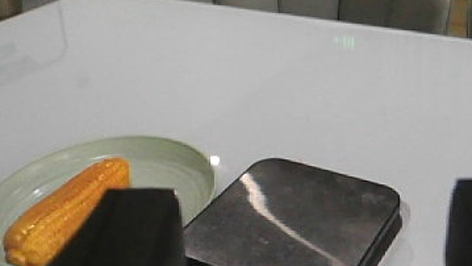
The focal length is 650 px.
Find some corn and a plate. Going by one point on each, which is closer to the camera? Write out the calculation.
Corn: pixel (38, 233), depth ≈ 48.3 cm
Plate: pixel (167, 163), depth ≈ 62.1 cm
Depths: 48.3 < 62.1
Answer: corn
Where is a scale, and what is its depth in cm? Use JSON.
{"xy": [284, 249], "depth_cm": 45.9}
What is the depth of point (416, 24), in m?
1.174
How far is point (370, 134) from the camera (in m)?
0.684
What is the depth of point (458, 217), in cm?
10.5
